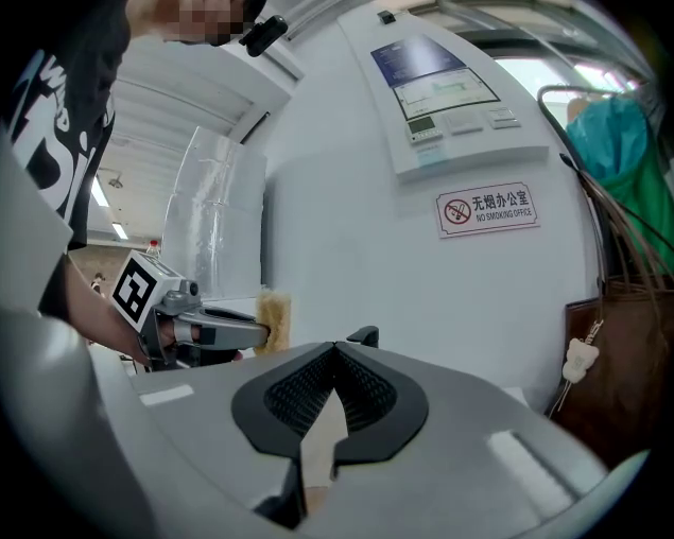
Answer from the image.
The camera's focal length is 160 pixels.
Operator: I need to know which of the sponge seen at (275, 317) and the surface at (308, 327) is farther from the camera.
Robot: the surface at (308, 327)
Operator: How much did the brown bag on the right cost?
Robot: Can't tell from the photo.
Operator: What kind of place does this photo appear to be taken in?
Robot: It appears to be an indoor office or workspace with white walls.
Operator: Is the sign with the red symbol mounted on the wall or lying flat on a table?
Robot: It is mounted on the wall.
